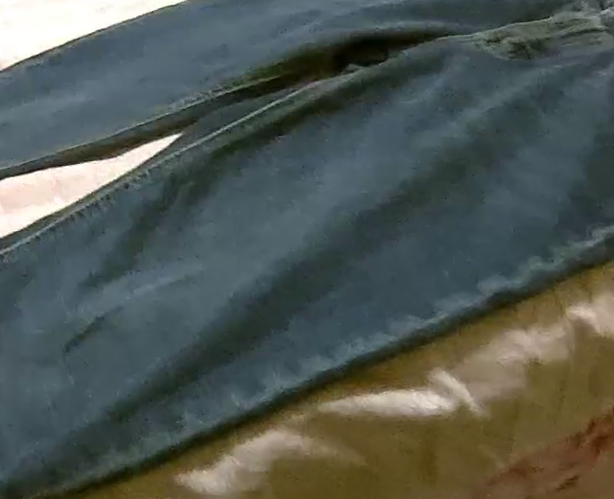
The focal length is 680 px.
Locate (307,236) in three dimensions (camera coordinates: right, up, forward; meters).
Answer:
(0.000, 0.007, 0.368)

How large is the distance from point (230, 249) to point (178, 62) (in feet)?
0.747

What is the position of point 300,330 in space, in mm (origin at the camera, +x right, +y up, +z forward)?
(-3, -41, 335)

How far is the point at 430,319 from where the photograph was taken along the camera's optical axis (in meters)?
0.334

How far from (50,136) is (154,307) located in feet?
0.697

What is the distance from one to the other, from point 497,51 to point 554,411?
0.886ft

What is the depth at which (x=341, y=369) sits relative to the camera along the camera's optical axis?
0.322 meters

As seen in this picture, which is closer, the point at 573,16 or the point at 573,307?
the point at 573,307

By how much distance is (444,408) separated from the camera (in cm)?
33.8

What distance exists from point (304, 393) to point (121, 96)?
302 millimetres

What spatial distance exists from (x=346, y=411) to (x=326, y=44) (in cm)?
28.0

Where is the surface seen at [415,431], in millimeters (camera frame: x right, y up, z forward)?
(57, -93, 338)

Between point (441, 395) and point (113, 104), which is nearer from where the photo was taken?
point (441, 395)

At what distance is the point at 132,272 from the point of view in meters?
0.363

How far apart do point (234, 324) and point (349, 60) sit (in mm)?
242

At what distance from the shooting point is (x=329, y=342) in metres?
0.329

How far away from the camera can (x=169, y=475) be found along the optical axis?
1.007ft

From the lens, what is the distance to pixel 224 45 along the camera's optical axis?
20.66 inches

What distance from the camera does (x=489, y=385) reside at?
344mm

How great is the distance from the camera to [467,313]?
1.102 feet

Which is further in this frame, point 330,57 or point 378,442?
point 330,57
